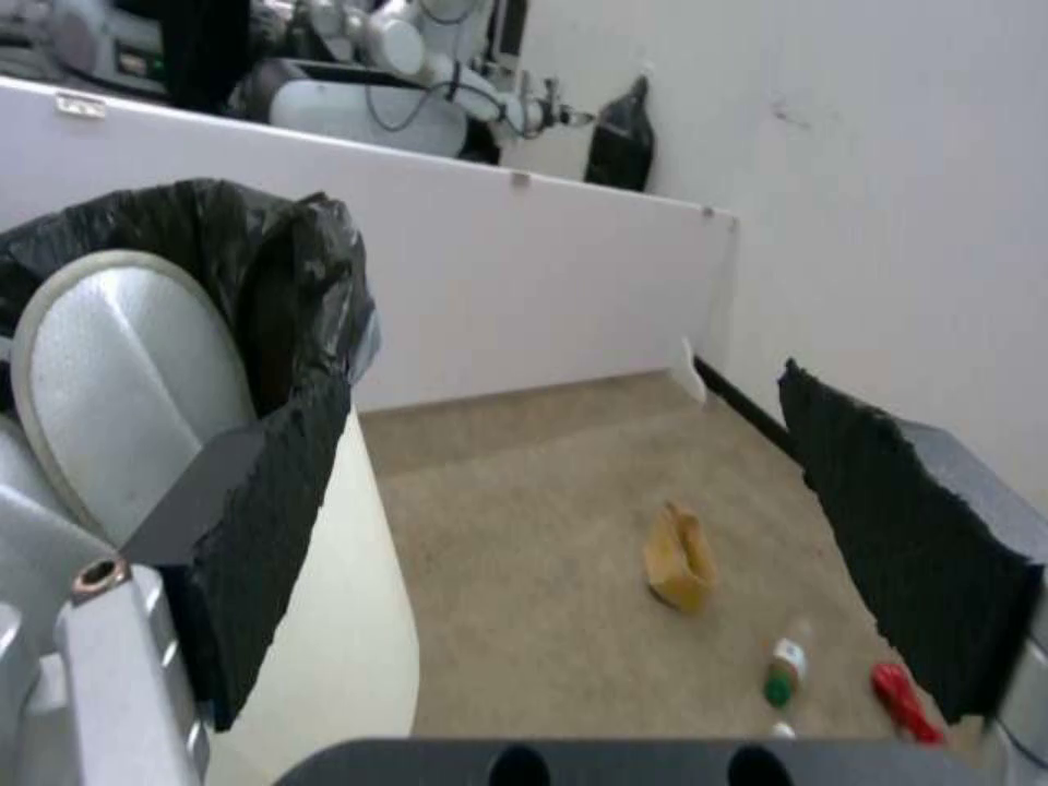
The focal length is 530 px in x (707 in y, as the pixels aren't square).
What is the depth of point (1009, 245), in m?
1.177
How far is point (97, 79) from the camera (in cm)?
205.9
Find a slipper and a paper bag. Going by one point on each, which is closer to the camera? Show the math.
Slipper: pixel (120, 372), depth: about 28.0 cm
Paper bag: pixel (680, 557), depth: about 96.5 cm
Depths: 28.0 < 96.5
Closer to the camera: slipper
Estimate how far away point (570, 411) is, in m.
1.374
